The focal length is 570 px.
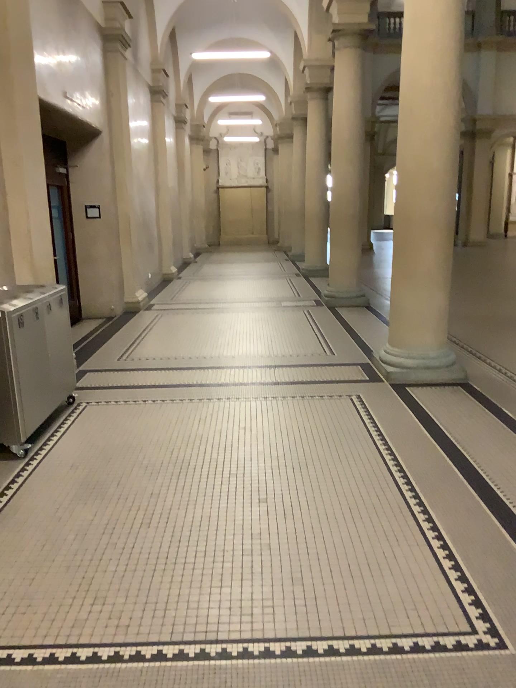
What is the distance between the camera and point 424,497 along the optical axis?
10.2 ft

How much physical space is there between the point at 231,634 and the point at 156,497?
1.16 metres

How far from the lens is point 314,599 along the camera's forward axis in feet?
7.72

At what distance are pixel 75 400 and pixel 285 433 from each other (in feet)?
6.12

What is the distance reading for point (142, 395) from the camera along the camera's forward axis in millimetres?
4914

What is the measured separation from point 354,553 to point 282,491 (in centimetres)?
68

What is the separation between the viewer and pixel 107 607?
7.64 ft

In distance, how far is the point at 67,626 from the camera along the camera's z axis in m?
2.23

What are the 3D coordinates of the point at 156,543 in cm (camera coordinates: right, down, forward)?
(-49, 100, 276)

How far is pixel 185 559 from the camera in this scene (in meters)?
2.64

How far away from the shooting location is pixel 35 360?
3.94m

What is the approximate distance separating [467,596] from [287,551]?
80cm

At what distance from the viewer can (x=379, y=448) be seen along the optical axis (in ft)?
12.3

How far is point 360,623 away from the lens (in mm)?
2207

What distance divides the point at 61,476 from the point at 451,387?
3.25 meters

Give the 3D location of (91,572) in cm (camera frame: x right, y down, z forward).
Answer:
(-74, 106, 255)

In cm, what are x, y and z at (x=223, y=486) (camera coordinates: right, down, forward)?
(-20, 87, 332)
